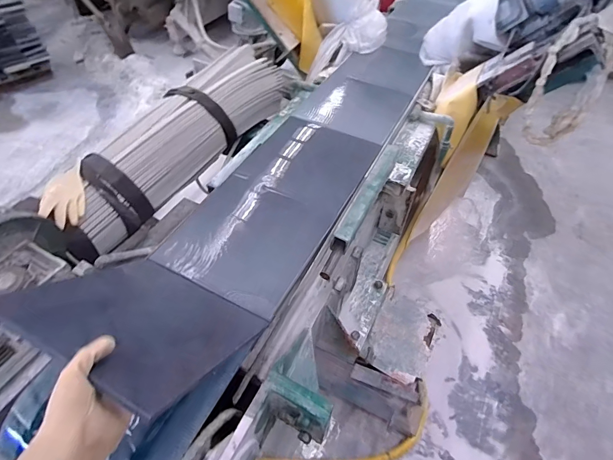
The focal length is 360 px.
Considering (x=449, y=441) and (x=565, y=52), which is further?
(x=449, y=441)

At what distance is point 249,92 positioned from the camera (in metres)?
1.194

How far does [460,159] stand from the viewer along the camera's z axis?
4.158ft

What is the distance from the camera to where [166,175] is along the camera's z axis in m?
1.055

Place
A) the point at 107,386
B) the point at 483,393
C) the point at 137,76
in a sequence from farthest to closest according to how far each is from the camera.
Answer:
the point at 137,76 → the point at 483,393 → the point at 107,386

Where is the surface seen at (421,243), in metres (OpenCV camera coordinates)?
(0.539, 0.063, 1.681)

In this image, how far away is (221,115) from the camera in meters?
1.123

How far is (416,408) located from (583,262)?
3.429 ft

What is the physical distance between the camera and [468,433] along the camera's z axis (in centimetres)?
123.2

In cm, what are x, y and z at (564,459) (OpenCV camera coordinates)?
(85.7, 76.2, 118.8)

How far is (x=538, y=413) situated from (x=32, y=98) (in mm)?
2839

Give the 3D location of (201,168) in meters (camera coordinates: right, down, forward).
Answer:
(-0.336, -0.196, 1.156)

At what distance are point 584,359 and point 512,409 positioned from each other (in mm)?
371

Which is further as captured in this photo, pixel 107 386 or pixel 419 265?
pixel 419 265

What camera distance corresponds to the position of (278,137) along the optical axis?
102.7cm

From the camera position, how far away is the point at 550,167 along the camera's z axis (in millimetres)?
2063

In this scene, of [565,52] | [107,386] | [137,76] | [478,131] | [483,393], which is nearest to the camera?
[107,386]

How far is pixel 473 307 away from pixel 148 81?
7.128ft

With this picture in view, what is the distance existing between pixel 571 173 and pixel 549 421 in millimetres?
1421

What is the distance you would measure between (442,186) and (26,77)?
2.284 meters

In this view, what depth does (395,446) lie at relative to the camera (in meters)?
1.184

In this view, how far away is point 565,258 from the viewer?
63.71 inches
